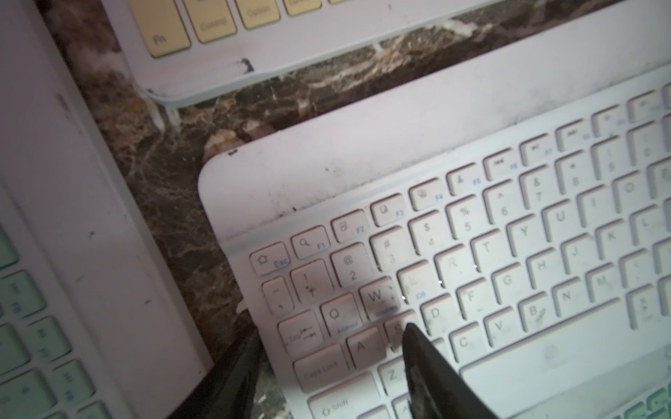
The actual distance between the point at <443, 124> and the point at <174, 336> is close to 13 cm.
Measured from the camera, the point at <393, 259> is 9 cm away.
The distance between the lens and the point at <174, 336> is 9 cm.
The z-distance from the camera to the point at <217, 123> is 9 cm.
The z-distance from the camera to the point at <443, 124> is 9 cm.
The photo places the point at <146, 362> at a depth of 8 cm.
